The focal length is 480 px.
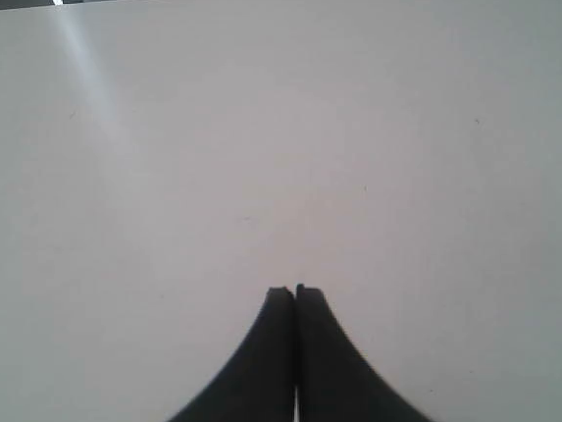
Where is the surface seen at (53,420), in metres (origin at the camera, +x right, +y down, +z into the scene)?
(-0.112, 0.103, 0.247)

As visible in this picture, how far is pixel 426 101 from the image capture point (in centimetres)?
42.5

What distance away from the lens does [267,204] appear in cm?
34.7

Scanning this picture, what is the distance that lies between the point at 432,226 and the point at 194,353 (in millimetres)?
168

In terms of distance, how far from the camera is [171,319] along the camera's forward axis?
11.19 inches

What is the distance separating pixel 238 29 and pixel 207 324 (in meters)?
0.415

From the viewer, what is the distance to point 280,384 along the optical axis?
0.078 m

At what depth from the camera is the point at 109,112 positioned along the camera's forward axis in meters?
0.464

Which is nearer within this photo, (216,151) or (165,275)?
(165,275)

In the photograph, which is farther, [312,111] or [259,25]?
[259,25]

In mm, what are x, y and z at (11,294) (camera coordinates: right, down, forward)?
(-168, 52, 309)

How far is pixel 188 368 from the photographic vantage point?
26.1 centimetres

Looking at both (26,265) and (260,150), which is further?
(260,150)

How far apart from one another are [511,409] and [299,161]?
22.1 cm

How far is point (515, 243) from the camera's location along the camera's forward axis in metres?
0.299

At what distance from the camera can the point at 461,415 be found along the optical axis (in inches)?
9.01

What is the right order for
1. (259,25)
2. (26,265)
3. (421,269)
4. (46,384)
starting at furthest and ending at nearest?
(259,25), (26,265), (421,269), (46,384)

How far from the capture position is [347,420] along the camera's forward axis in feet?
0.219

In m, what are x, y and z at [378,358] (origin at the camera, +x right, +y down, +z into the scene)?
(0.050, 0.076, 0.253)

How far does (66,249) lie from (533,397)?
29.0 centimetres

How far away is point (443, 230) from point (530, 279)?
0.057 m

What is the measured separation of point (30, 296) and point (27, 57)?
0.386 m

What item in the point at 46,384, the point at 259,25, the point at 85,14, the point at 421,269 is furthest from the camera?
the point at 85,14
